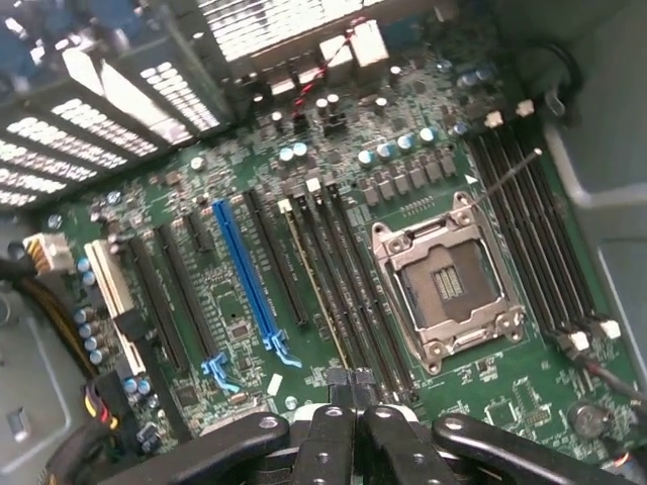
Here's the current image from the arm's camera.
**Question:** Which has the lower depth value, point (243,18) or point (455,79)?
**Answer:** point (243,18)

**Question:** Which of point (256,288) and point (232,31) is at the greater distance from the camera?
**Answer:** point (256,288)

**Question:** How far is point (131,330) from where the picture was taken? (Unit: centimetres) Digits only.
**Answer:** 23.5

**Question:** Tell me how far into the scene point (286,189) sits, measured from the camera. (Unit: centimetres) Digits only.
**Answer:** 25.0

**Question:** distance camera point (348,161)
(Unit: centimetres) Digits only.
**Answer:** 25.5

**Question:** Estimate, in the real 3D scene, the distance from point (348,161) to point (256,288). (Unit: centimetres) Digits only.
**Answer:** 9.9

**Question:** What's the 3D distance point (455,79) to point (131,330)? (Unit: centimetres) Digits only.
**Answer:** 25.4

